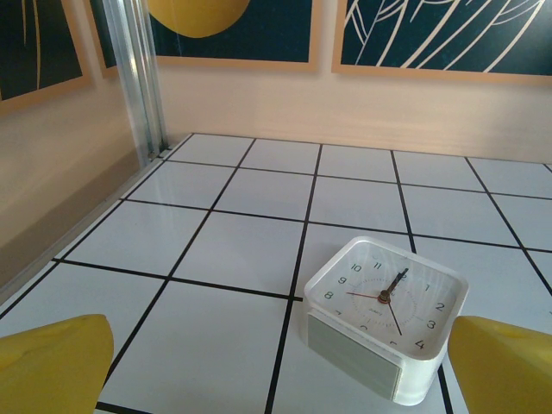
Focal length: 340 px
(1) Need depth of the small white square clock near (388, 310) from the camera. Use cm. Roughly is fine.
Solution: 20
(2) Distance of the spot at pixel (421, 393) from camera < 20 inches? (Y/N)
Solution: Y
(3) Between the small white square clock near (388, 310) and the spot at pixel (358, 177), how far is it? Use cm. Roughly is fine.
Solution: 24
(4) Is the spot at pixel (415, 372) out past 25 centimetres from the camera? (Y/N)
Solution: N
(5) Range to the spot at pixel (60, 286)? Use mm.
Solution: 267
